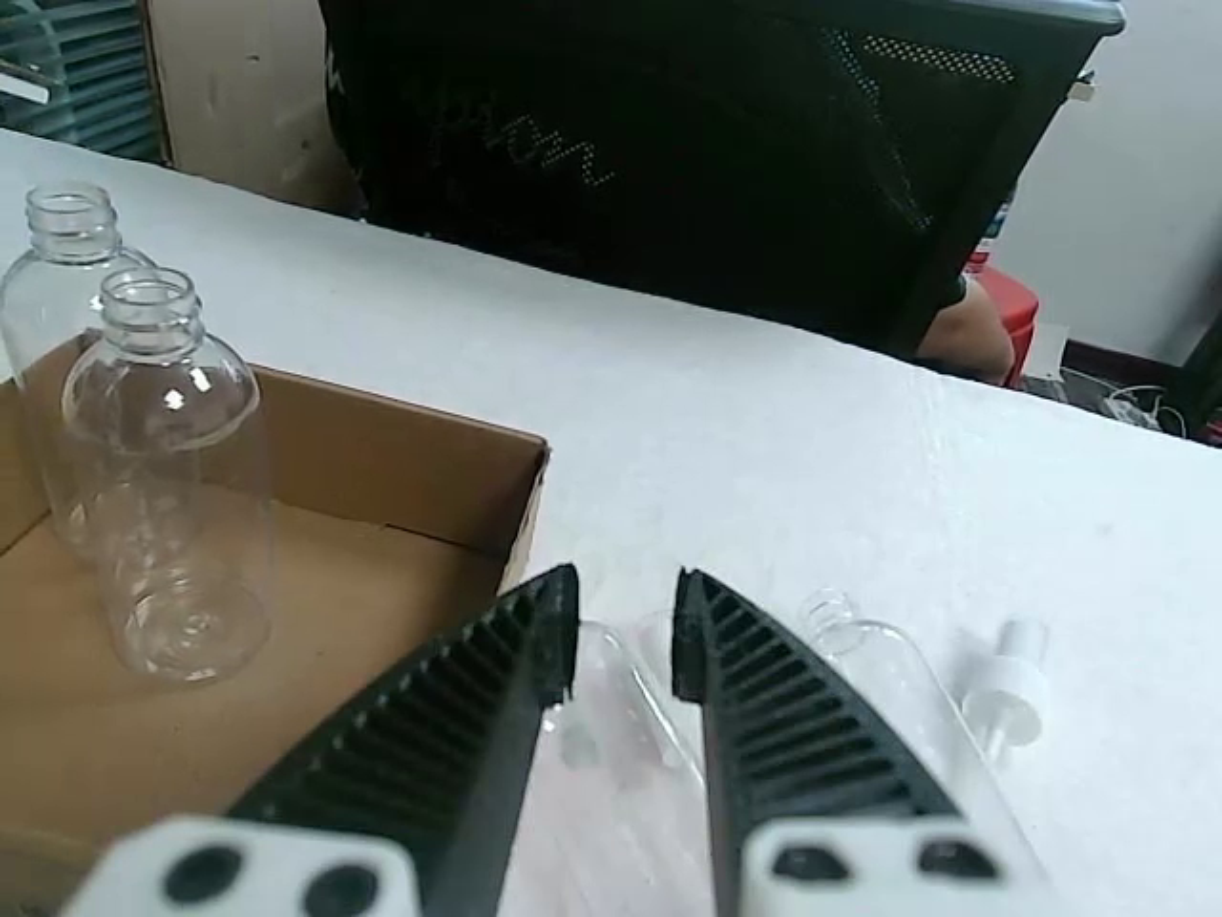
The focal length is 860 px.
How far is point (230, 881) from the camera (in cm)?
7.0
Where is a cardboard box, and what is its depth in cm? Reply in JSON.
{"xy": [405, 505], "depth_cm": 28.6}
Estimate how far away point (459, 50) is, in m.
0.54
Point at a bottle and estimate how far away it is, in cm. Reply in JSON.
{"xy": [163, 421], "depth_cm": 19.8}
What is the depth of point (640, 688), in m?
0.27
